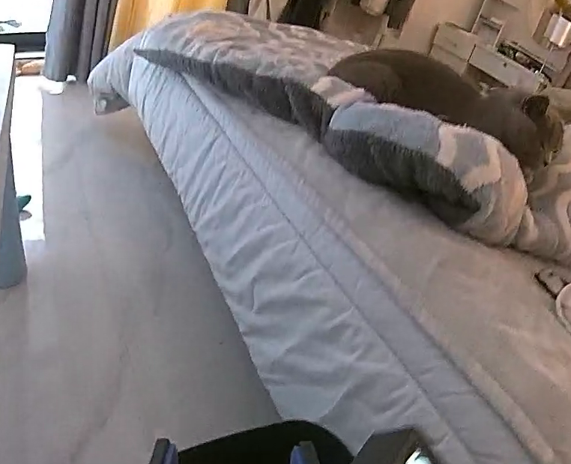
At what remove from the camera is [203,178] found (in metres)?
0.731

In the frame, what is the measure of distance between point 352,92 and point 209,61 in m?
0.241

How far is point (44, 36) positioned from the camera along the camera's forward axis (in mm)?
1838

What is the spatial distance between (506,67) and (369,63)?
1.979 metres

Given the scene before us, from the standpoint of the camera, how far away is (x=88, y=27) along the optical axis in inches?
62.65

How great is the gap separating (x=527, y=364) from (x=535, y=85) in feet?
7.090

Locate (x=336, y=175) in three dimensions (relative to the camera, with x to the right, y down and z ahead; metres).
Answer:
(0.058, -0.065, 0.521)

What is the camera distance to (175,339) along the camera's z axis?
79.8cm

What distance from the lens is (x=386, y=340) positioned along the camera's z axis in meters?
0.404

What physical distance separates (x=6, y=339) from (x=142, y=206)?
516 mm

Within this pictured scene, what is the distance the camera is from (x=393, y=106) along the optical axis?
48.6 cm

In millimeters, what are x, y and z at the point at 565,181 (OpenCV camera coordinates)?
(403, -94, 578)

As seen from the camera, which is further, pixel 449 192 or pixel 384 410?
pixel 449 192

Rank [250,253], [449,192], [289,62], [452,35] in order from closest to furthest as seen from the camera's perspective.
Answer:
[449,192]
[250,253]
[289,62]
[452,35]

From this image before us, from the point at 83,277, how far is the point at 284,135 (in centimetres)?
51.7

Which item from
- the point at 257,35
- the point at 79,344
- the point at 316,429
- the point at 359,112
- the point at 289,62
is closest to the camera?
the point at 316,429

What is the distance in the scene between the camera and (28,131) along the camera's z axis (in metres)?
1.291

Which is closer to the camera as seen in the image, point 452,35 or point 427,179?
point 427,179

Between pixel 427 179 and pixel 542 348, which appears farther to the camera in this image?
pixel 427 179

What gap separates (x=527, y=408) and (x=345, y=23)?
226.1 cm

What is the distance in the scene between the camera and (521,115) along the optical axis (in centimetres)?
51.6

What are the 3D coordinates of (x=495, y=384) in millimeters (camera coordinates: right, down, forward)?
(168, 110, 320)

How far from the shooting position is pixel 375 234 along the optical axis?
1.478 ft
